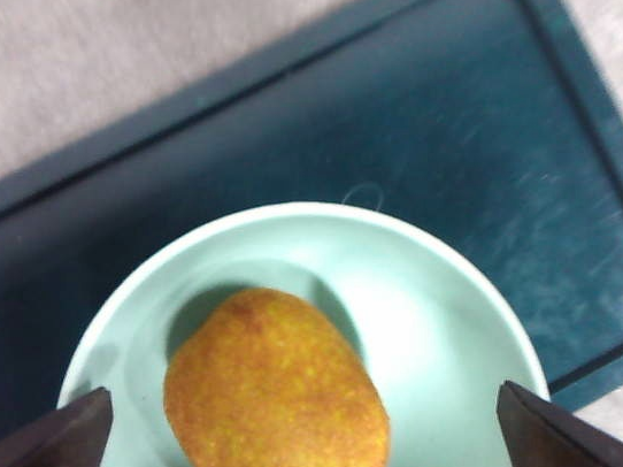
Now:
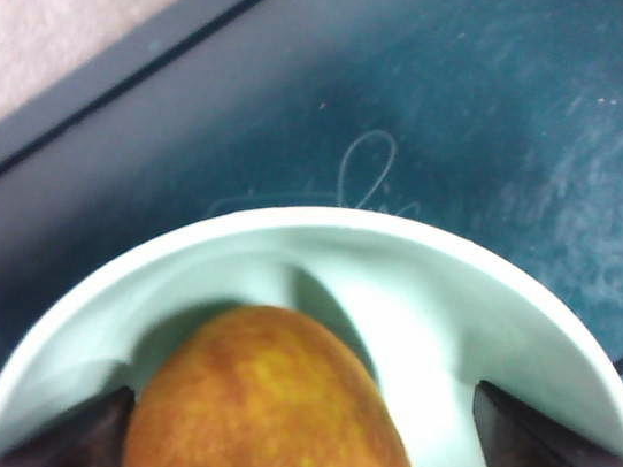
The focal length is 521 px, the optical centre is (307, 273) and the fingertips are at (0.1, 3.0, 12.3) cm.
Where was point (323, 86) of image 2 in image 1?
[330, 145]
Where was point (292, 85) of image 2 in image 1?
[305, 140]
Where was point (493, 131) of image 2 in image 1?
[460, 193]
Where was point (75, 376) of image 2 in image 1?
[124, 351]
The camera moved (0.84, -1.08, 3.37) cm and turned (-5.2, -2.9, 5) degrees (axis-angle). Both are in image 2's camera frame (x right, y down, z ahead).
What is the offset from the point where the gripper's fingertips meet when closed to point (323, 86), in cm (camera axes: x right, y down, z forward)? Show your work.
Same point in image 1: (330, 145)
Lens distortion: small
Corrected for the turn = (330, 145) rotated by (5.2, 2.9, -5) degrees = (344, 90)
Shift in x = 344 - 323 = 21 px
Pixels from centre = 344 - 307 = 37 px
Depth = (focal length * move right - pixels from centre * move ahead) / shift = (521 * 0.84 - 37 * 3.37) / 21 = (437.64 - 124.69) / 21 = 312.95 / 21 = 14.9 cm
Right of the camera = (x - centre x) * depth / focal length = (323 - 307) * 14.9 / 521 = 0.5 cm
Down from the camera = (y - centre y) * depth / focal length = (86 - 273) * 14.9 / 521 = -5.3 cm
From the fingertips = (right, down, depth) - fingertips = (0.5, -5.3, 14.9) - (0.1, 3.0, 12.3) = (0.4, -8.3, 2.6) cm
Between the fingers? no
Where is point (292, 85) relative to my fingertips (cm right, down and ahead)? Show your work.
Same point in image 1: (305, 140)
Lens distortion: small
Corrected for the turn = (305, 140) rotated by (5.2, 2.9, -5) degrees = (318, 88)
Shift in x = 318 - 292 = 26 px
Pixels from centre = 318 - 307 = 11 px
Depth = (focal length * move right - pixels from centre * move ahead) / shift = (521 * 0.84 - 11 * 3.37) / 26 = (437.64 - 37.07) / 26 = 400.57 / 26 = 15.4 cm
Right of the camera = (x - centre x) * depth / focal length = (292 - 307) * 15.4 / 521 = -0.4 cm
Down from the camera = (y - centre y) * depth / focal length = (85 - 273) * 15.4 / 521 = -5.6 cm
From the fingertips = (right, down, depth) - fingertips = (-0.4, -5.6, 15.4) - (0.1, 3.0, 12.3) = (-0.5, -8.6, 3.1) cm
Between the fingers? no
